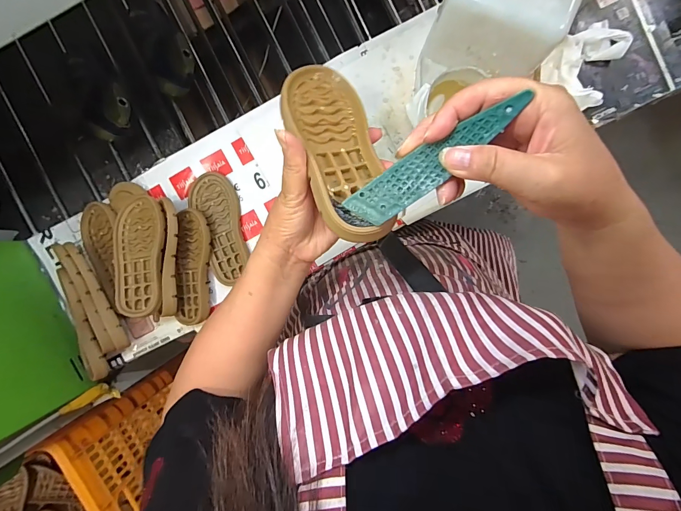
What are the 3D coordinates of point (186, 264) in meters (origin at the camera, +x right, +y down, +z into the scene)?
(-0.241, 0.014, 0.537)

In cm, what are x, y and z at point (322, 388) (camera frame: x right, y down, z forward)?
(-1.3, 9.4, 24.3)

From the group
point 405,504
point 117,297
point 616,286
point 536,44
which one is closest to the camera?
point 405,504

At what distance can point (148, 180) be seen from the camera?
54.1 cm

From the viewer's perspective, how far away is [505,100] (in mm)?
189

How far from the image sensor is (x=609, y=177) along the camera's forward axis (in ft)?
0.633

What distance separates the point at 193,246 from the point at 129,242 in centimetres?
8.9

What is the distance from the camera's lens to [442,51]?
0.448 m

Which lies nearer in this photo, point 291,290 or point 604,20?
point 291,290

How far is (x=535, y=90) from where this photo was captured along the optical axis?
0.600 ft

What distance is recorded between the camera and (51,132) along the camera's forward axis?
2.048 feet

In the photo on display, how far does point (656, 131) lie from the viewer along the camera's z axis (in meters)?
1.269

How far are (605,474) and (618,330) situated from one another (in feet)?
0.494

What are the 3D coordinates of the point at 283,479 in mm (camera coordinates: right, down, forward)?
(-33, 131, 199)

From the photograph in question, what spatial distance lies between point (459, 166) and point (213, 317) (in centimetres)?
26.3

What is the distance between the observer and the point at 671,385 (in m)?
0.242

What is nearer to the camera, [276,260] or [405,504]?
[405,504]

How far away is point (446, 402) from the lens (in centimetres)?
22.2

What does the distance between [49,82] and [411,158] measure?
72.2 cm

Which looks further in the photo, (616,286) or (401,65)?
(401,65)

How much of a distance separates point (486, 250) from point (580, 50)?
14.35 inches

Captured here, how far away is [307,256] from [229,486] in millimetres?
177

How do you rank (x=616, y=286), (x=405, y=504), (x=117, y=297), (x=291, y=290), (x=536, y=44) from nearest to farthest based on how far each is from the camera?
(x=405, y=504)
(x=616, y=286)
(x=291, y=290)
(x=536, y=44)
(x=117, y=297)
